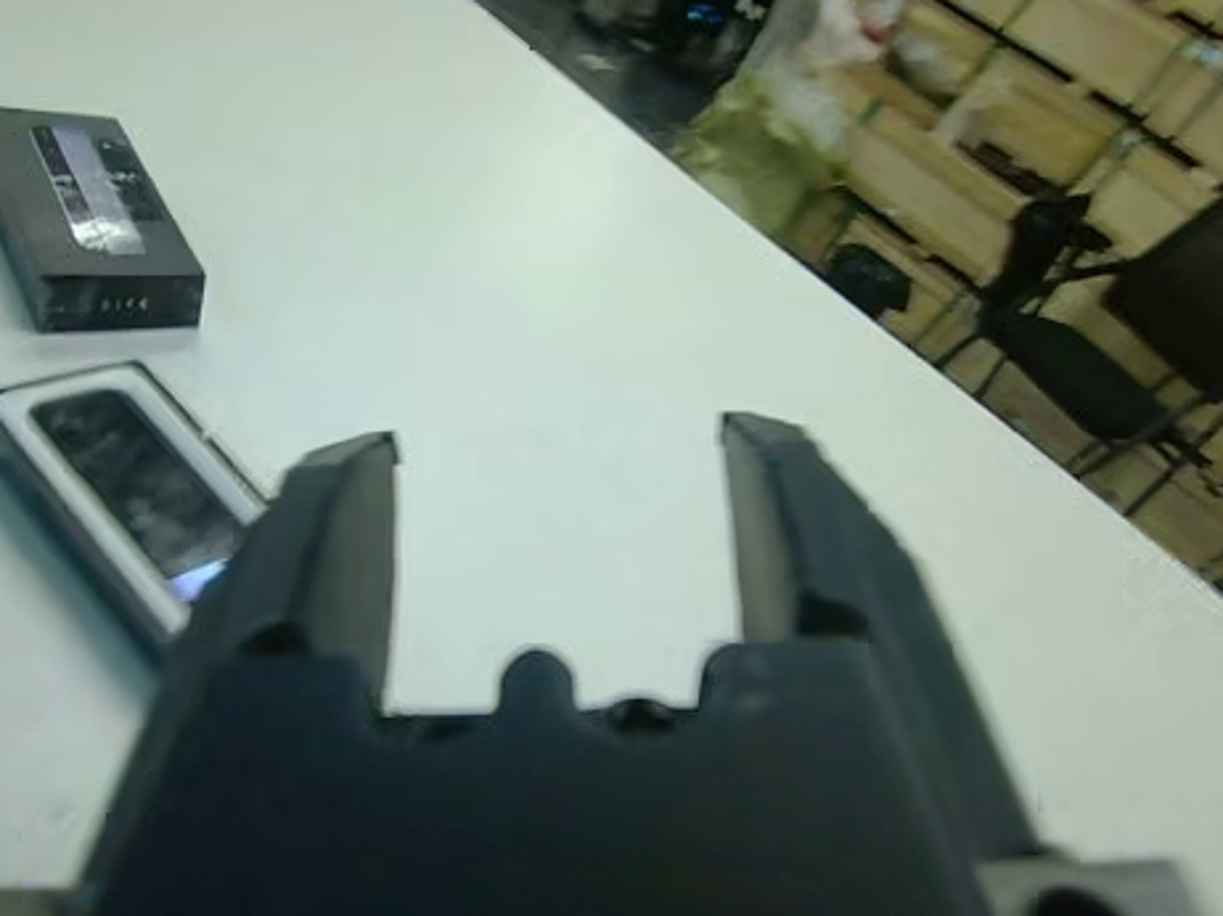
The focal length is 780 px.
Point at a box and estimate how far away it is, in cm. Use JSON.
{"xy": [101, 260], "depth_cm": 27.0}
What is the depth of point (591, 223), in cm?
52.7
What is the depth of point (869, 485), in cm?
43.4
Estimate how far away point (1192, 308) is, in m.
1.97
